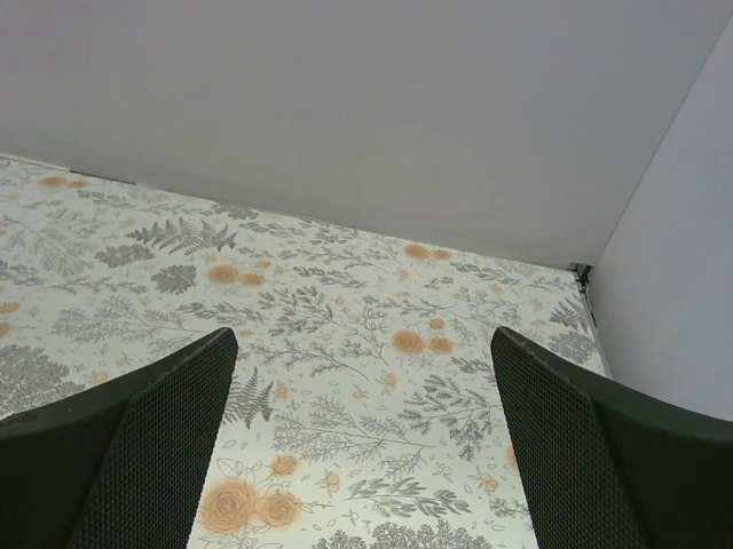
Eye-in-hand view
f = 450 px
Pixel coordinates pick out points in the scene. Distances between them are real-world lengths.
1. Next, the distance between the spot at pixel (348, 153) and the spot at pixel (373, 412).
41.3 cm.
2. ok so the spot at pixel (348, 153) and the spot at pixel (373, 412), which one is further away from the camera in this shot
The spot at pixel (348, 153).
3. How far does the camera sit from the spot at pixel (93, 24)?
65.4 cm.
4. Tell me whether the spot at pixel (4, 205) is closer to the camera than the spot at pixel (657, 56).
No.
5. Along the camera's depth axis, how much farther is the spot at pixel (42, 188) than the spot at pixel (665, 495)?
65.6 cm.
